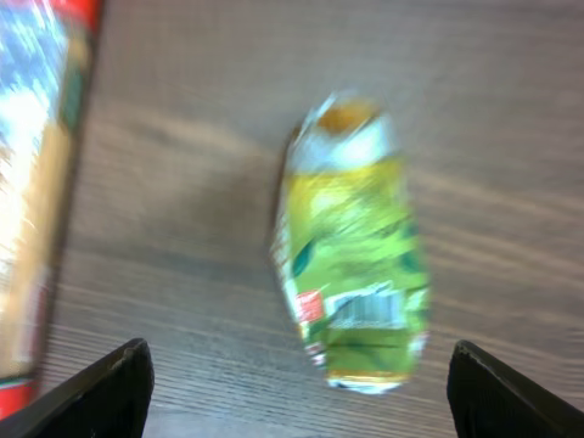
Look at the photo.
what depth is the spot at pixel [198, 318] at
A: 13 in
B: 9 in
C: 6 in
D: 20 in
B
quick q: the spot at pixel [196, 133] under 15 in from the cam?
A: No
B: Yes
B
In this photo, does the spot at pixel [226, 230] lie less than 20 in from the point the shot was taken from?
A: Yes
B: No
A
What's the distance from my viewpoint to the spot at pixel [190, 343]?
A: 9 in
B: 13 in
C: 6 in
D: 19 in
A
